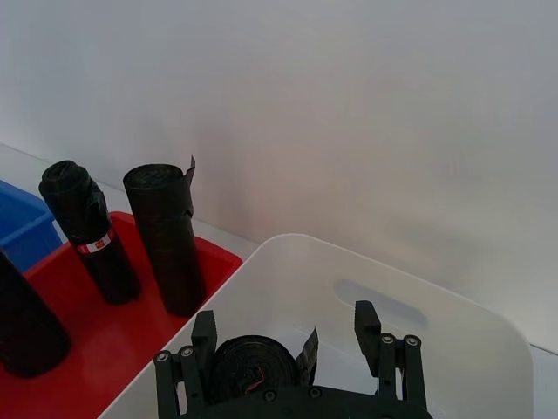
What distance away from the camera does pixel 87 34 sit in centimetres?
37.6

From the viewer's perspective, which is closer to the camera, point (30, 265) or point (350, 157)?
point (350, 157)

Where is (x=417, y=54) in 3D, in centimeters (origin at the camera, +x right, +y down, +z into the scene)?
(9.7, -10.8, 23.6)

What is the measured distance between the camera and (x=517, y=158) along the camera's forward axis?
0.244 m

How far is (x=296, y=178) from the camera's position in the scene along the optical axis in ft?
1.167

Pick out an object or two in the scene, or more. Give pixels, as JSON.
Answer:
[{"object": "roll", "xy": [254, 361]}]

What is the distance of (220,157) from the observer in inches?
15.45

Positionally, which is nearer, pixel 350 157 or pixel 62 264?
pixel 350 157

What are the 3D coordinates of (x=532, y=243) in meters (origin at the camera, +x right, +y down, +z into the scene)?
(0.207, 0.028, 0.276)

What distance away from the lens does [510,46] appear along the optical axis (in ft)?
0.683

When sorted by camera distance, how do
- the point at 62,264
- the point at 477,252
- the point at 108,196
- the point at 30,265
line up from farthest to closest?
the point at 108,196 → the point at 30,265 → the point at 62,264 → the point at 477,252

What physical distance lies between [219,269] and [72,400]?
0.167 meters

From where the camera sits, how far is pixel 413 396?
0.123 m

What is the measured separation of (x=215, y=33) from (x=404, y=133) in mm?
185

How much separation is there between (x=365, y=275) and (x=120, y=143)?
0.373m

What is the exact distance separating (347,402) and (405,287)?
0.544 ft

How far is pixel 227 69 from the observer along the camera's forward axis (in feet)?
1.042

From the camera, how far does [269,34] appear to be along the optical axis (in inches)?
10.97
